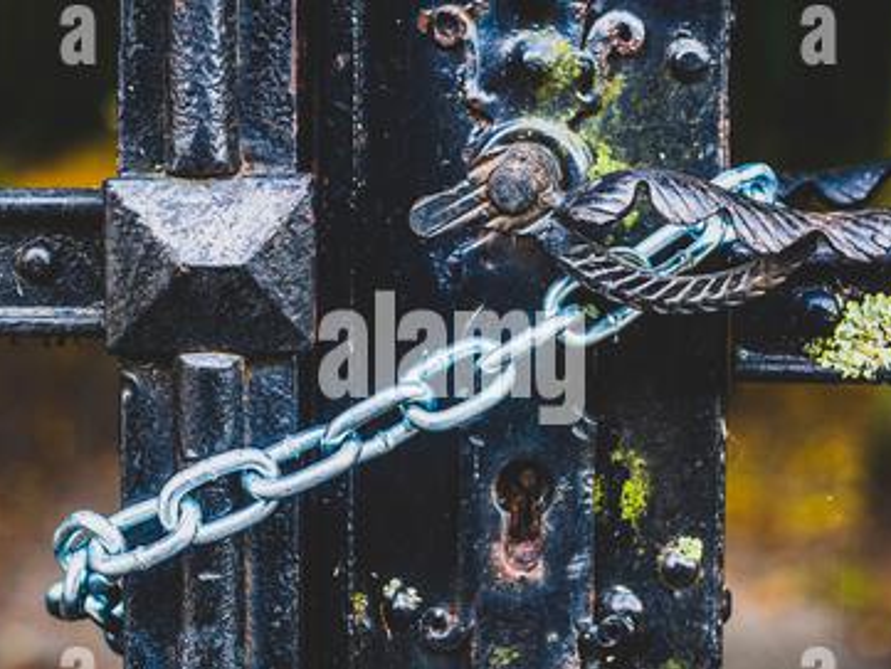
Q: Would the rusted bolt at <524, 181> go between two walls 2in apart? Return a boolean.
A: True
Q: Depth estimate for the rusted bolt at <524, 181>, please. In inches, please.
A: 28.1in
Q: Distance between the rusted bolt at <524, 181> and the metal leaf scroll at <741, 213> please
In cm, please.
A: 7.5cm
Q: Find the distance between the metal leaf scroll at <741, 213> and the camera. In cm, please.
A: 69.0cm
